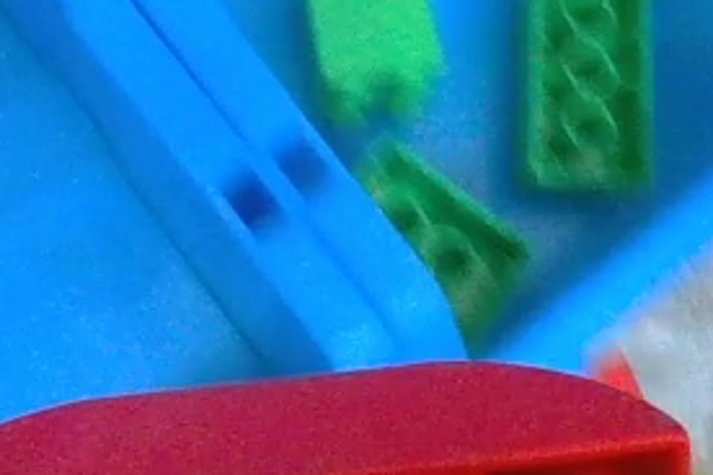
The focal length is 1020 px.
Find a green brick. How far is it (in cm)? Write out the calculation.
Position in the image: (375, 37)
Endpoints: (314, 36), (433, 15)
Apparent size = √((433 - 314)² + (36 - 15)²) = 121 px
True size ≈ 3.2 cm
Depth = focal length · true size / apparent size = 1020 · 3.2 / 121 = 27.0 cm
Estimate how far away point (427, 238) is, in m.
0.260
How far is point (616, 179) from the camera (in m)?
0.265
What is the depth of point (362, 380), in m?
0.094
